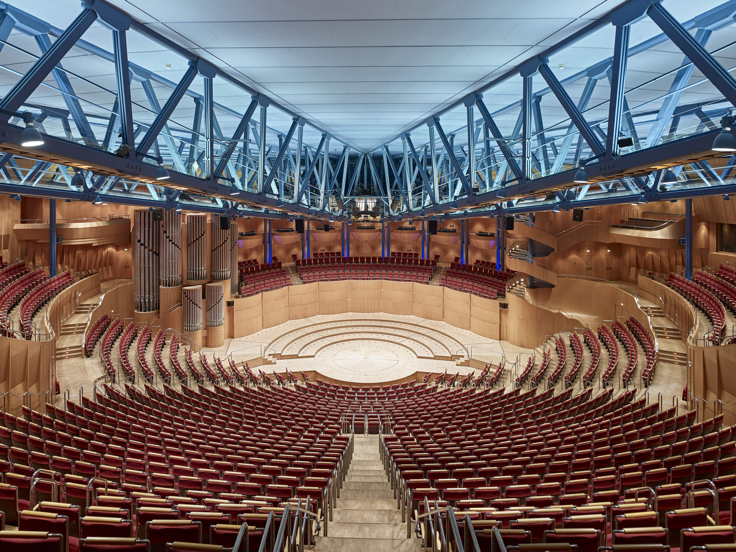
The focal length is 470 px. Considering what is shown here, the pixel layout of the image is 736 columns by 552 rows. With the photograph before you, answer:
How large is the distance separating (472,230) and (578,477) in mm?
23291

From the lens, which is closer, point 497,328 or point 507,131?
point 507,131

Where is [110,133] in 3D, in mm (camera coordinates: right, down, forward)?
(-3180, -1764, 5809)

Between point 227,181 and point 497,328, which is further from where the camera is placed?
point 497,328

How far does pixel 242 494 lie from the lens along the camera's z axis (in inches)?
251

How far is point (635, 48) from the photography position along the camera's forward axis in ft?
20.6

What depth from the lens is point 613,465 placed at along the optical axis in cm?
730

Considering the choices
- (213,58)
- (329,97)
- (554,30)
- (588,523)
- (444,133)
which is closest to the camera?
(588,523)

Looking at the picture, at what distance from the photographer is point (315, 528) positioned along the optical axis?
5898 mm

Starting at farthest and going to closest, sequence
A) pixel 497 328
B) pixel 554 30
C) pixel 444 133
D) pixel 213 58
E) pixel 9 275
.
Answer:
pixel 497 328 → pixel 9 275 → pixel 444 133 → pixel 213 58 → pixel 554 30

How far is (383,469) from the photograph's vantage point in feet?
30.2

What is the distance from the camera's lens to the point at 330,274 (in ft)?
90.0

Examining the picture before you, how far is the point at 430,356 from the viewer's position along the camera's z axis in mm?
20203

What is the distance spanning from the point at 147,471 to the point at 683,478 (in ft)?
24.8

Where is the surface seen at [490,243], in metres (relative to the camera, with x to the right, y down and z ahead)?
(7.22, -1.93, 27.72)

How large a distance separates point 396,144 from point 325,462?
17.1 m

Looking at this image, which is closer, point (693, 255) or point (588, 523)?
point (588, 523)

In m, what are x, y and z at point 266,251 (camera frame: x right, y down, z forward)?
(-6.21, -1.48, 28.73)

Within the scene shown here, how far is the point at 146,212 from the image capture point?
62.8ft

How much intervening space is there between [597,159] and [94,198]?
1026 cm

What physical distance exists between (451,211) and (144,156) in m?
12.5

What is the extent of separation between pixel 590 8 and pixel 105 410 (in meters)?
10.8

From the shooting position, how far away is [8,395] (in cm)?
1033
